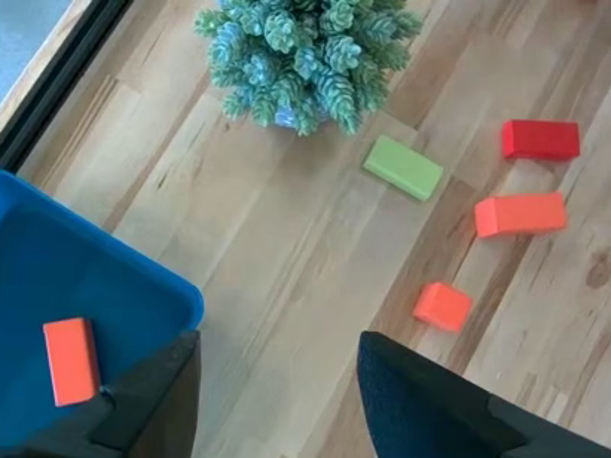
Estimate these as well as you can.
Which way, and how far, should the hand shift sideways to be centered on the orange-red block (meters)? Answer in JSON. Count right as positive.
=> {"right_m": -0.139}
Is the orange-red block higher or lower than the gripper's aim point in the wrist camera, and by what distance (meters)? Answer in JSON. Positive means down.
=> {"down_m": 0.126}
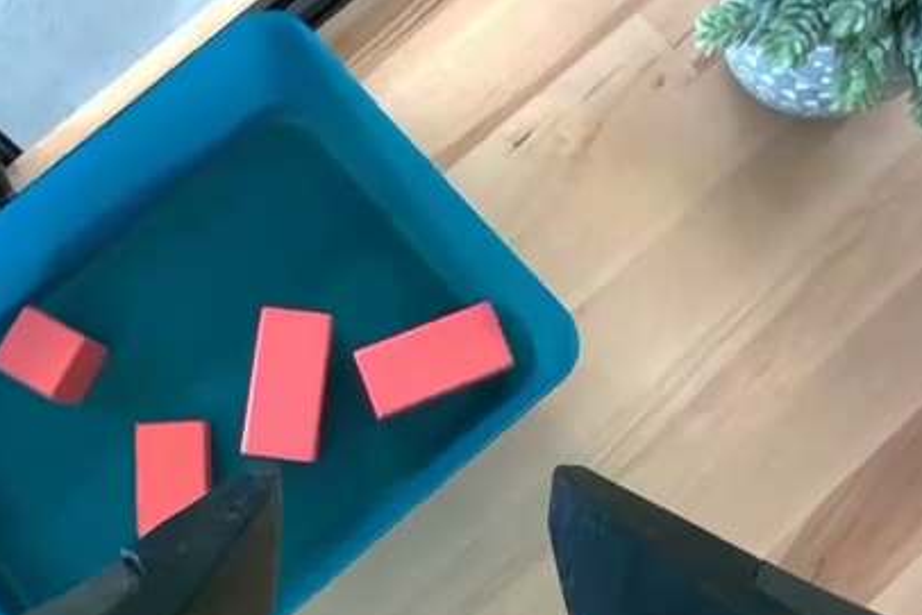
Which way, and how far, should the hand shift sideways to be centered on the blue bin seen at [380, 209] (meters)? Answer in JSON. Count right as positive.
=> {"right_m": -0.002}
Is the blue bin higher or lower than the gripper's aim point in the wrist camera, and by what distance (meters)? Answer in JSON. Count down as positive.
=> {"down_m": -0.011}
